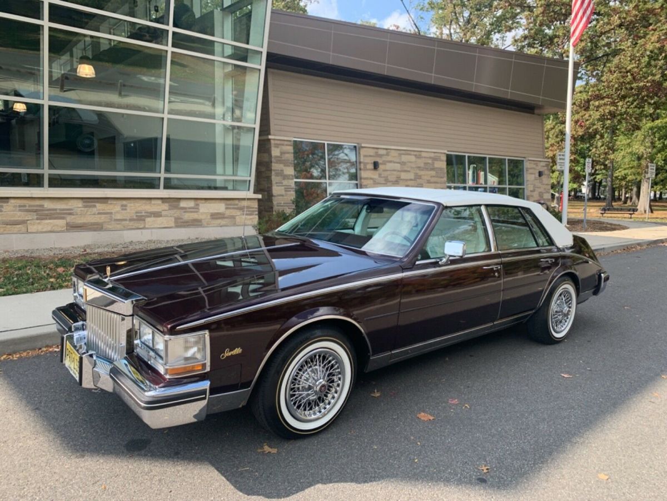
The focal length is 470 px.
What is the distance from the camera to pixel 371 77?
1431cm

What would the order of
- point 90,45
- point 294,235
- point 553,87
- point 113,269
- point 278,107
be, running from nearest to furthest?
point 113,269, point 294,235, point 90,45, point 278,107, point 553,87

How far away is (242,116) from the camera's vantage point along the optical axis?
37.4ft

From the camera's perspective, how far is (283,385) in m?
2.91

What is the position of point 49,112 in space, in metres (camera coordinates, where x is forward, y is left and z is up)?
(9.00, 5.41, 2.63)

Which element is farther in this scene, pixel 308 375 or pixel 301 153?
pixel 301 153

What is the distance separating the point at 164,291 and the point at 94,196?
25.3 feet

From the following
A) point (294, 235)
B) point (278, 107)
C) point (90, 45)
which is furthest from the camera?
point (278, 107)

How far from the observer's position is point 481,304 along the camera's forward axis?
4.10 metres

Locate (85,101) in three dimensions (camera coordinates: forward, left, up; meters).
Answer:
(9.41, 4.94, 2.97)

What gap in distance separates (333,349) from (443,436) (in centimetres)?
93

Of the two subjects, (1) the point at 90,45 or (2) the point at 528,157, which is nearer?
(1) the point at 90,45

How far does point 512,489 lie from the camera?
8.54ft

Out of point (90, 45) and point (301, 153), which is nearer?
point (90, 45)

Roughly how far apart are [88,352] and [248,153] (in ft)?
29.9

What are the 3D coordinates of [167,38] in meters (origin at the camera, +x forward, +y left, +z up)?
(10.02, 3.52, 4.49)

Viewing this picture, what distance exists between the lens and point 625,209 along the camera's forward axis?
106 feet

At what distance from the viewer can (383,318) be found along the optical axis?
338 cm

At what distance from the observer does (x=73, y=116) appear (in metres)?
9.33

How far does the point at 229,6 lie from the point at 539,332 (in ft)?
32.2

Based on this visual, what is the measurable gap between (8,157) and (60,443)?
777cm

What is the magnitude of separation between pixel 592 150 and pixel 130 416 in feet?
111

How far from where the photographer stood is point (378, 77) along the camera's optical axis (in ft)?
47.1
